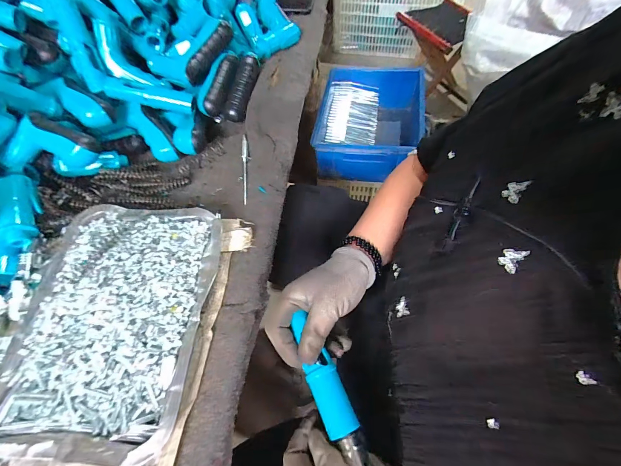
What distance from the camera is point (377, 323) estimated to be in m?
0.408

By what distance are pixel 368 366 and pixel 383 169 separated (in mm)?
504

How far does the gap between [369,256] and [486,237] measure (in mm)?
130

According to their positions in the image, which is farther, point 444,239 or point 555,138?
point 444,239

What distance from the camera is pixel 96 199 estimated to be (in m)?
0.397

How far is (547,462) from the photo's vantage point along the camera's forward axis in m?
0.178

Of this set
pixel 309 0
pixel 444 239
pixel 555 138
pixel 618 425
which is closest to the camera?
pixel 618 425

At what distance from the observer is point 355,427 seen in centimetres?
27.3

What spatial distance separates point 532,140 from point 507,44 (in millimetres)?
552

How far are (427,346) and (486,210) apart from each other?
0.388 ft

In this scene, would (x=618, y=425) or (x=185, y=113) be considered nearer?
(x=618, y=425)

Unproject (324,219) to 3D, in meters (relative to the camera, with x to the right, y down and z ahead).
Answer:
(0.024, -0.024, 0.526)

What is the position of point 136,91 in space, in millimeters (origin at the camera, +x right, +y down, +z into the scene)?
(-253, -205, 442)

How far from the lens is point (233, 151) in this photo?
466 mm

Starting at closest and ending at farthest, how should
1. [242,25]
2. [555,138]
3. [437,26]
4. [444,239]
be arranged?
[555,138] → [444,239] → [242,25] → [437,26]

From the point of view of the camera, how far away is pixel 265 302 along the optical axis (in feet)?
1.205

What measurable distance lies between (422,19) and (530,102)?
51.35 inches

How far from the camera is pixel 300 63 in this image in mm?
526

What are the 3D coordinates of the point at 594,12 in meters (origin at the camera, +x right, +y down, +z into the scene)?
(0.626, -0.485, 0.678)

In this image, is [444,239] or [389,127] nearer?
[444,239]

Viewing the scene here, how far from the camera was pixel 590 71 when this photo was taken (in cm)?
20.6

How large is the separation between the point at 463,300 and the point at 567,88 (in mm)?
168

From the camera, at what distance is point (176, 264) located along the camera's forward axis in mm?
336
